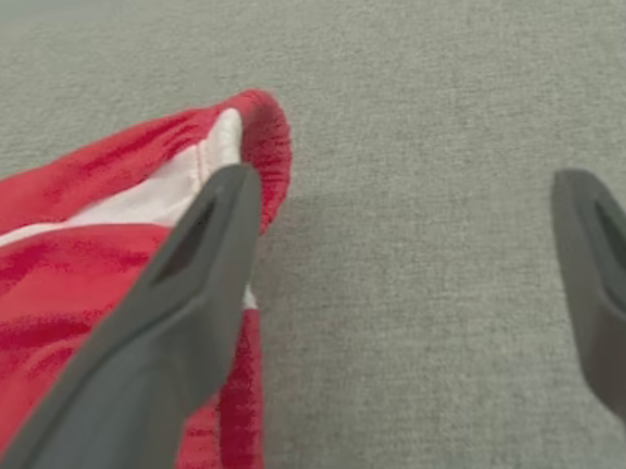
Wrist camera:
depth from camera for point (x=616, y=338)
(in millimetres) 80
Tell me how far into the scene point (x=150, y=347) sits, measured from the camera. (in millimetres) 82
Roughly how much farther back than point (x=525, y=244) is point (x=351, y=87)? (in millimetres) 68
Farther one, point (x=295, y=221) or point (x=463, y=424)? point (x=295, y=221)
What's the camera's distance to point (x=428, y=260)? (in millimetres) 189
